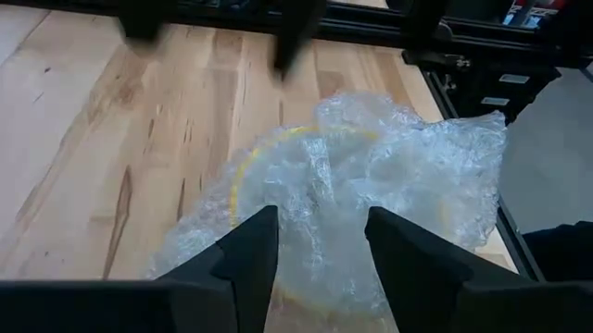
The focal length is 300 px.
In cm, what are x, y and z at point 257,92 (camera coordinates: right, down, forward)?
(-4.4, -8.2, 31.4)

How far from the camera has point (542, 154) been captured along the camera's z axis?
4.647 ft

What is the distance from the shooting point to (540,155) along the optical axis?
4.623 feet

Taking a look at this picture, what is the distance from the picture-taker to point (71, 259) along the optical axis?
0.614ft

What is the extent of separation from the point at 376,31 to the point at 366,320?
356mm

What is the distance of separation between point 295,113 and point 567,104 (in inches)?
84.84

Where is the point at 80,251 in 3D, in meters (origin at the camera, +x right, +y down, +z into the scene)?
(-0.141, 0.052, 0.191)

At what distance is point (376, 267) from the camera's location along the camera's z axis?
0.316ft

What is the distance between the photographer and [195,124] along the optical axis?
273 mm

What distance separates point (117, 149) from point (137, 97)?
0.217 ft

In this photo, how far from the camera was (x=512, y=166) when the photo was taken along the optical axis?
134.0 centimetres

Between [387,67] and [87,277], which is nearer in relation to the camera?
[87,277]

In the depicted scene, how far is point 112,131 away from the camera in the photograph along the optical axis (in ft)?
0.835

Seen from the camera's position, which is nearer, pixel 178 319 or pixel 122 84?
pixel 178 319

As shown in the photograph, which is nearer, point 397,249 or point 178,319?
point 178,319

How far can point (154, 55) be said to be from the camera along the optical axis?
328mm

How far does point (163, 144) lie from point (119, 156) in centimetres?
3.4
